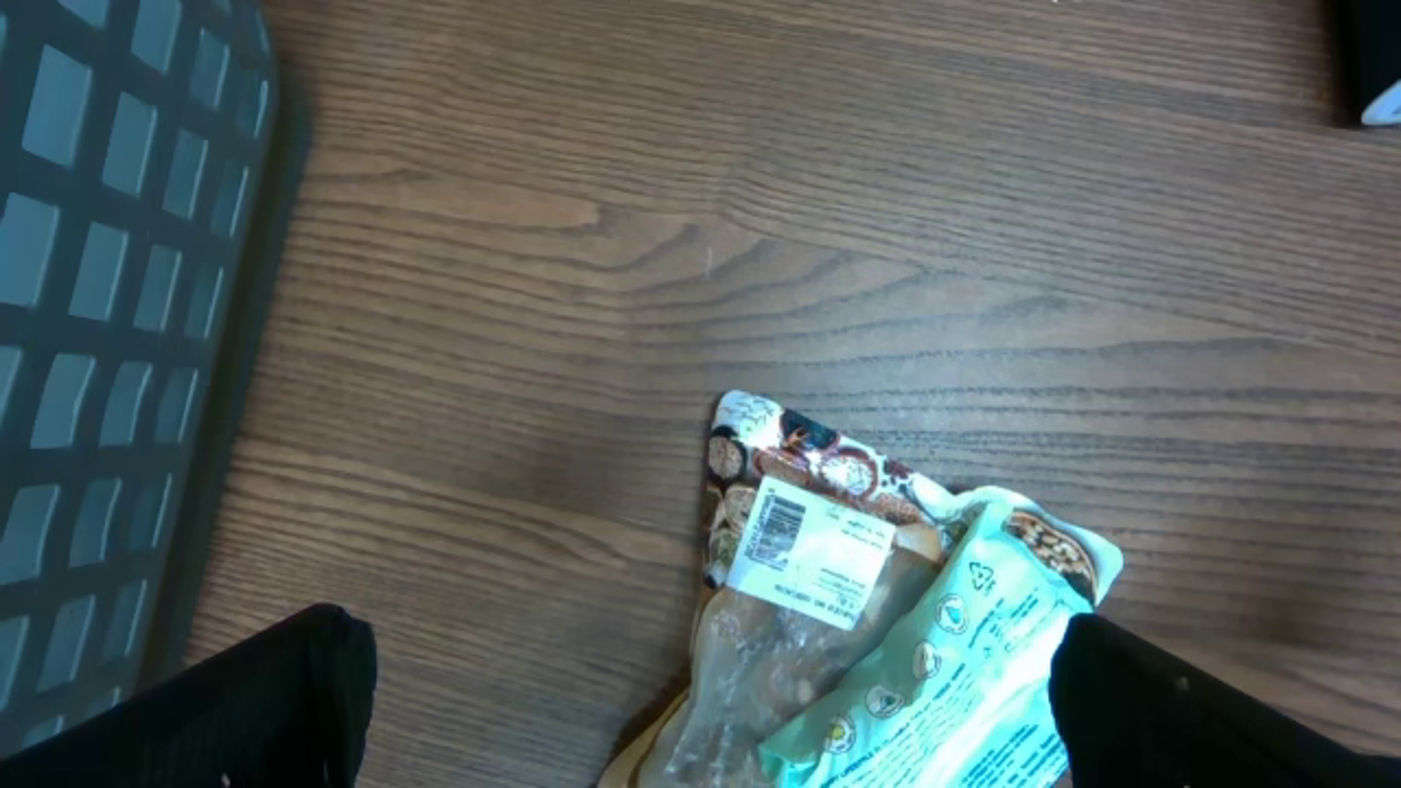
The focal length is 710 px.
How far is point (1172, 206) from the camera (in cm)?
27.4
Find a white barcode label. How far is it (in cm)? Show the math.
Position in the image: (815, 546)
Opposite edges: (745, 530), (876, 579)
Span in pixels = √((876 − 745)² + (579 − 530)²) = 140 px
Physical span ≈ 4.8 cm
Distance = focal length × physical span ÷ span in pixels = 710 × 4.8 ÷ 140 = 24.3 cm
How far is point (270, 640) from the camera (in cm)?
7.9
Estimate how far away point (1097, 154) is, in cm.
27.6
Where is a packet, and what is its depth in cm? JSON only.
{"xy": [892, 600], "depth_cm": 24.0}
